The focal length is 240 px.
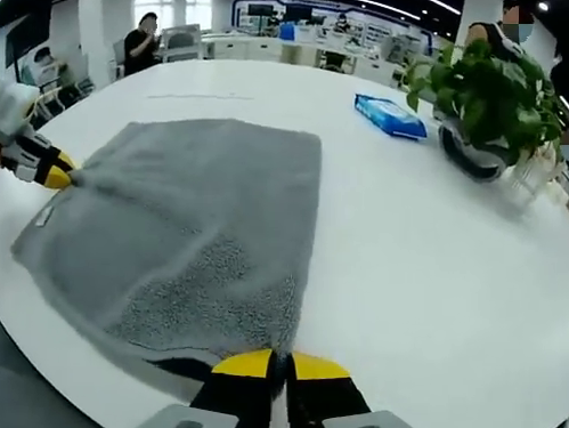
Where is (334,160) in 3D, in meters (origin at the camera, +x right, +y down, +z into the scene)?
(0.070, -0.076, 0.327)

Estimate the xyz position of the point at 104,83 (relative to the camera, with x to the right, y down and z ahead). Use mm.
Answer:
(-2370, -1853, 2216)

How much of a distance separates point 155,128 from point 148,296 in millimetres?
311

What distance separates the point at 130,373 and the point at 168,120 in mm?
415

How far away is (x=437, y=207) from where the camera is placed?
0.935ft

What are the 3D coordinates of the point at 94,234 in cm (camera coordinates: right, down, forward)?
(-17.8, 1.4, 17.4)

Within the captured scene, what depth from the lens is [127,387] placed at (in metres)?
0.10

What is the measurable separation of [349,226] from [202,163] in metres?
0.18

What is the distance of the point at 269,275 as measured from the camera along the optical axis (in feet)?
0.52

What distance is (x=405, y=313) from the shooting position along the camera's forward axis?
17.0 centimetres

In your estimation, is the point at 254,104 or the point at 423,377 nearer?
the point at 423,377

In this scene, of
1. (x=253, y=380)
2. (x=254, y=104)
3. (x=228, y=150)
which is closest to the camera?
(x=253, y=380)

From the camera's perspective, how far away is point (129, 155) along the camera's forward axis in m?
0.28

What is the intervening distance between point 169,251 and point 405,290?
20.1 centimetres

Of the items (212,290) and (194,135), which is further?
(194,135)

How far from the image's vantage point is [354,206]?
0.850ft

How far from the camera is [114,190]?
21.9 centimetres

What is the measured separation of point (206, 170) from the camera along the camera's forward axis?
10.07 inches

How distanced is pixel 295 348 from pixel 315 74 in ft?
2.96

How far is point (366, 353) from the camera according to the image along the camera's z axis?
144 mm

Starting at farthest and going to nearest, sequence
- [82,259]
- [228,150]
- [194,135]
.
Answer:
[194,135] > [228,150] > [82,259]

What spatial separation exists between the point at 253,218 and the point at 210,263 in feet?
0.19

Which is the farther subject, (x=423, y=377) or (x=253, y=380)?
(x=423, y=377)
